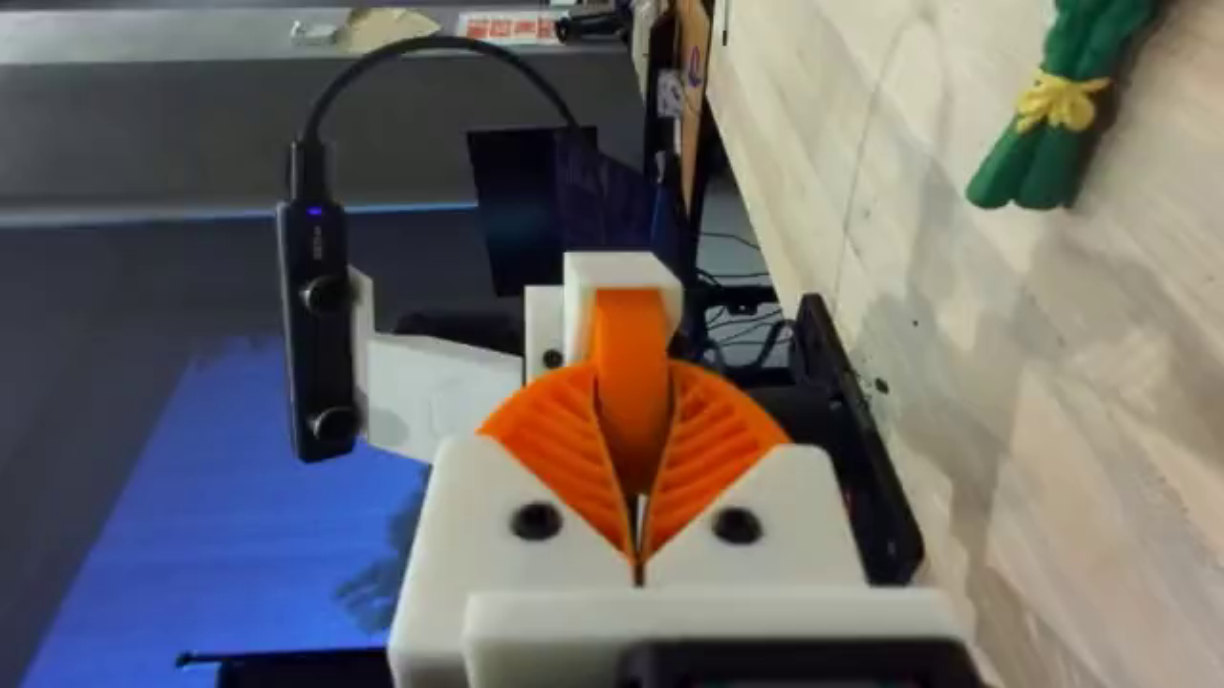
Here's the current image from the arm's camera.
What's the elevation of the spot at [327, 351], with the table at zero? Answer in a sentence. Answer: The spot at [327, 351] is 29.1 centimetres above the table.
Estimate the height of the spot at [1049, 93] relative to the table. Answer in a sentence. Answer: Measured up from the table, the spot at [1049, 93] is at 2.1 centimetres.
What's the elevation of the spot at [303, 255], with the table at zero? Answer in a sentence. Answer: Relative to the table, the height of the spot at [303, 255] is 29.5 centimetres.
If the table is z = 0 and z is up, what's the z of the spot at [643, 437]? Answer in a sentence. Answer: The spot at [643, 437] is 16.1 centimetres above the table.
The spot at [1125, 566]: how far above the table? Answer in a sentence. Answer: The spot at [1125, 566] is 0.0 centimetres above the table.
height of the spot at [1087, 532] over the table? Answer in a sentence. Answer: Relative to the table, the height of the spot at [1087, 532] is 0.0 centimetres.
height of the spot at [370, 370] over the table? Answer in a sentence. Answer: Measured up from the table, the spot at [370, 370] is at 27.2 centimetres.
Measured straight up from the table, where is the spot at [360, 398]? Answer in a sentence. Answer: The spot at [360, 398] is 28.0 centimetres above the table.
